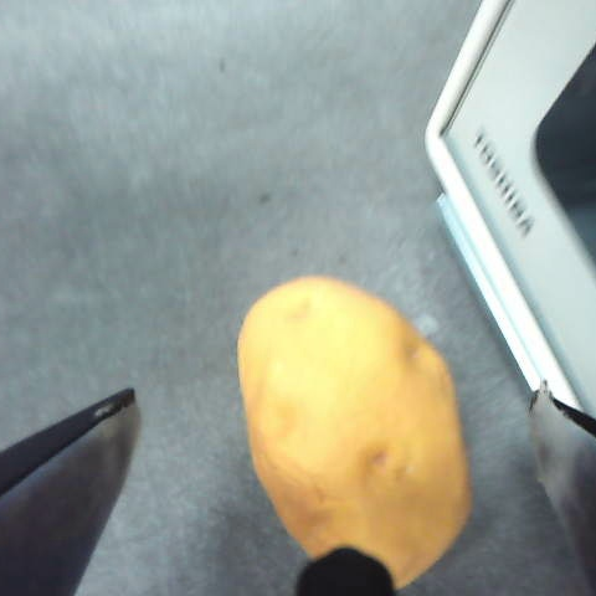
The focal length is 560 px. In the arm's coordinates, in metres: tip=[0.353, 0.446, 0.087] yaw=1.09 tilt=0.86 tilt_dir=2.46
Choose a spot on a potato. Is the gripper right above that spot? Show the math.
Potato: pixel (353, 424)
Where the gripper would land: (330, 410)
Offset right in the image ≈ 0.006 m
Offset up in the image ≈ -0.003 m
Image right, in the arm's axes = (cos(yaw), sin(yaw)) = (cos(1.09), sin(1.09)) = (0.462, 0.887)
Image up, in the arm's axes = (-sin(yaw), cos(yaw)) = (-0.887, 0.462)
Move = offset right × image right + offset up × image up = 0.006 × (0.462, 0.887) + (-0.003) × (-0.887, 0.462) = (0.005, 0.004) m
Target = tip + move = (0.353, 0.446) + (0.005, 0.004) = (0.358, 0.450) m
Distance to move = √(0.005² + 0.004²) = 0.006 m
Lined up (within 0.02 m)? 0.006 < 0.02, so yes
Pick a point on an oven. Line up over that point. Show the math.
Oven: pixel (514, 162)
Where the gripper would land: (330, 410)
Offset right in the image ≈ 0.054 m
Offset up in the image ≈ 0.078 m
Image right, in the arm's axes = (cos(yaw), sin(yaw)) = (cos(1.09), sin(1.09)) = (0.462, 0.887)
Image up, in the arm's axes = (-sin(yaw), cos(yaw)) = (-0.887, 0.462)
Move = offset right × image right + offset up × image up = 0.054 × (0.462, 0.887) + 0.078 × (-0.887, 0.462) = (-0.044, 0.084) m
Target = tip + move = (0.353, 0.446) + (-0.044, 0.084) = (0.309, 0.530) m
Distance to move = √((-0.044)² + 0.084²) = 0.095 m
Lined up to begin with (within 0.02 m)? 0.095 ≥ 0.02, so no
